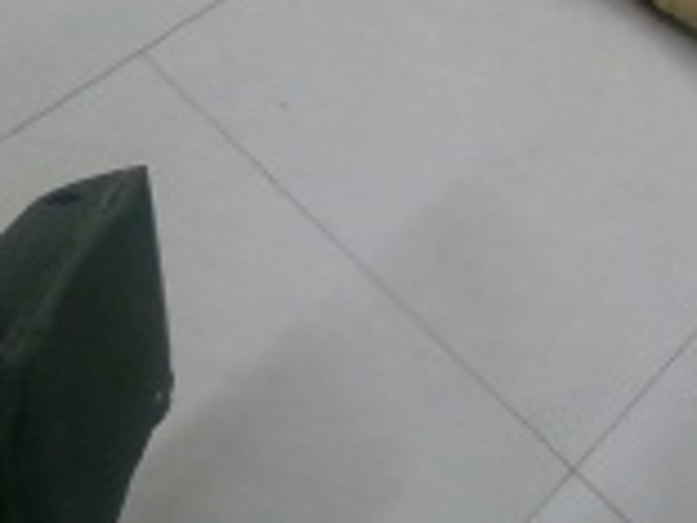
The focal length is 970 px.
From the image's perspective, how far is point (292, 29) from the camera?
0.539 ft

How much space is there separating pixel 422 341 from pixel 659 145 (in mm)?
57

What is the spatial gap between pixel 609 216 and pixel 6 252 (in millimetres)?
100

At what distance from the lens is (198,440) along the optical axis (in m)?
0.130

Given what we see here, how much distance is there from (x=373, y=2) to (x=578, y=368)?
0.072 meters

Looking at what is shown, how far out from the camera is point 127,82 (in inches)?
6.09

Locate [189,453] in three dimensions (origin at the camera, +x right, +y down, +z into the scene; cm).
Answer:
(-2.1, 2.6, 12.9)

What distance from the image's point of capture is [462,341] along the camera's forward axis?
143mm

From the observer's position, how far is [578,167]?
16.0cm

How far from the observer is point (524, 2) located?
0.174 m

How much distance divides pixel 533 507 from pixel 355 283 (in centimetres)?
4.1

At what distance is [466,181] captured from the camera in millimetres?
156

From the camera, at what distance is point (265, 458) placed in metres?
0.130

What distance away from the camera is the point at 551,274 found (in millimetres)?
150

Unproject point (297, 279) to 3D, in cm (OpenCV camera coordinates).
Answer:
(-0.7, 0.3, 14.3)

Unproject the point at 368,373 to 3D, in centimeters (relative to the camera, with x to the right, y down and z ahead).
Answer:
(0.3, 1.6, 13.8)

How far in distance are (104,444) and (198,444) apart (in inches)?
1.55
